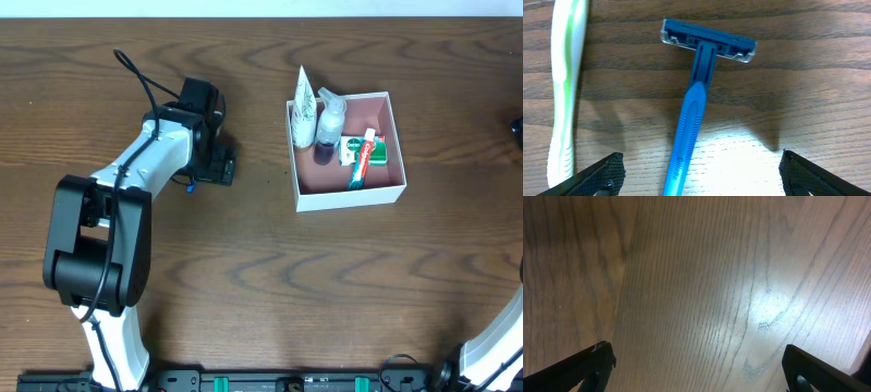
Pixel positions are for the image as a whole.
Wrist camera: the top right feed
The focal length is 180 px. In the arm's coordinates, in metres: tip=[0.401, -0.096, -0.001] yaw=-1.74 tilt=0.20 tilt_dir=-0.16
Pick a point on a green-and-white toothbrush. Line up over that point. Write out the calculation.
Green-and-white toothbrush: at (565, 86)
Going straight down, the gripper lands at: (697, 152)
Error right in the picture ≈ -0.064 m
Error up in the picture ≈ 0.041 m
Picture right, in the arm's axes = (cos(yaw), sin(yaw)) = (cos(-1.74), sin(-1.74)) = (-0.168, -0.986)
Picture up, in the arm's axes = (-sin(yaw), cos(yaw)) = (0.986, -0.168)
Move = error right * picture right + error up * picture up = -0.064 * (-0.168, -0.986) + 0.041 * (0.986, -0.168) = (0.051, 0.056) m
Goal = tip + move = (0.401, -0.096) + (0.051, 0.056) = (0.452, -0.040) m
Length of the move = sqrt(0.051^2 + 0.056^2) = 0.076 m
Lined up to begin with (within 0.02 m)? 0.076 >= 0.02, so no
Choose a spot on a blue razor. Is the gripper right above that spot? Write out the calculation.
Blue razor: at (692, 103)
Going straight down, the gripper lands at: (697, 152)
Error right in the picture ≈ -0.002 m
Error up in the picture ≈ 0.035 m
Picture right, in the arm's axes = (cos(yaw), sin(yaw)) = (cos(-1.74), sin(-1.74)) = (-0.168, -0.986)
Picture up, in the arm's axes = (-sin(yaw), cos(yaw)) = (0.986, -0.168)
Move = error right * picture right + error up * picture up = -0.002 * (-0.168, -0.986) + 0.035 * (0.986, -0.168) = (0.035, -0.004) m
Goal = tip + move = (0.401, -0.096) + (0.035, -0.004) = (0.436, -0.100) m
Length of the move = sqrt(0.035^2 + (-0.004)^2) = 0.035 m
Lined up (within 0.02 m)? 0.035 >= 0.02, so no
